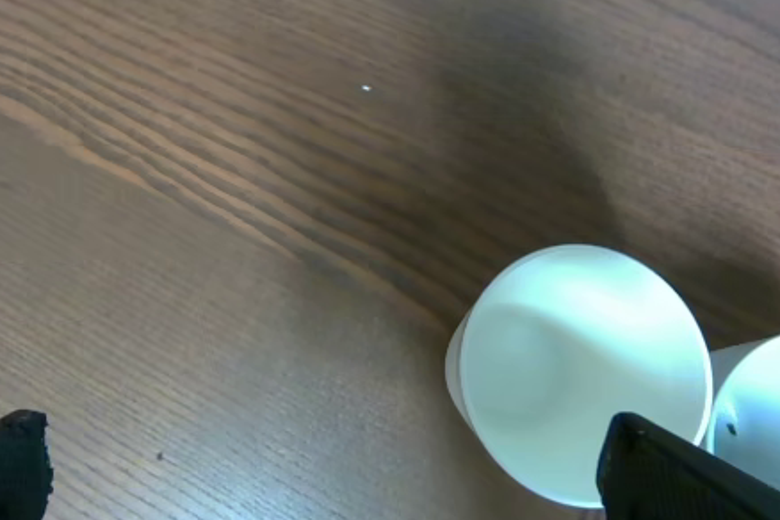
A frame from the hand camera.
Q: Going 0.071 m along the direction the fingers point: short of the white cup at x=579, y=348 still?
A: Yes.
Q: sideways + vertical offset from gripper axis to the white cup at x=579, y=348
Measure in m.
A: 0.114 m right, then 0.079 m down.
